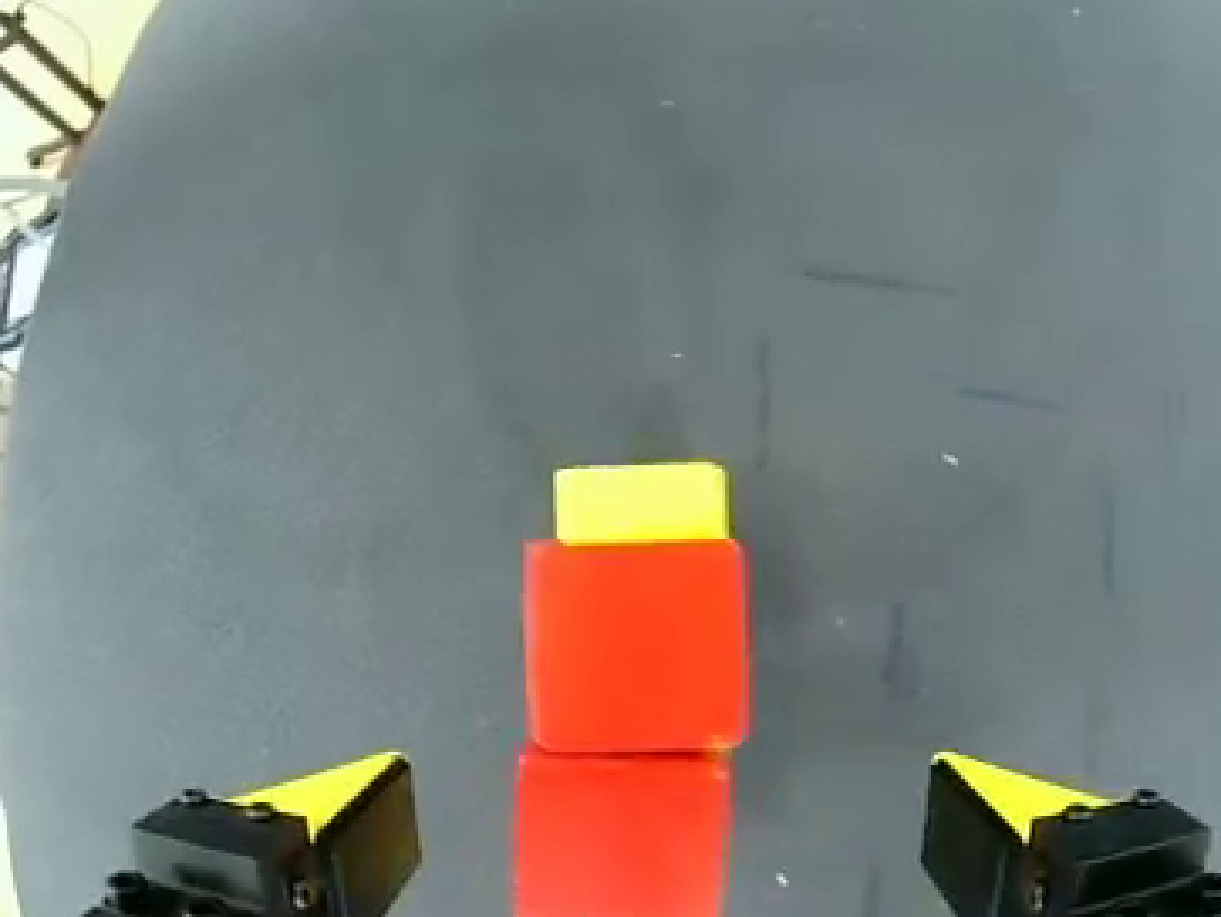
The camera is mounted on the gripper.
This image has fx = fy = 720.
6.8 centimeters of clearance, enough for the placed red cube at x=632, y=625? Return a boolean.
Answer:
true
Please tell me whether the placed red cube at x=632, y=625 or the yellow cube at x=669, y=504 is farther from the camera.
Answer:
The yellow cube, by depth.
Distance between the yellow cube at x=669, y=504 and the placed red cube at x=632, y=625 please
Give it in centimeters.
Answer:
Around 3.6 centimeters, point to point.
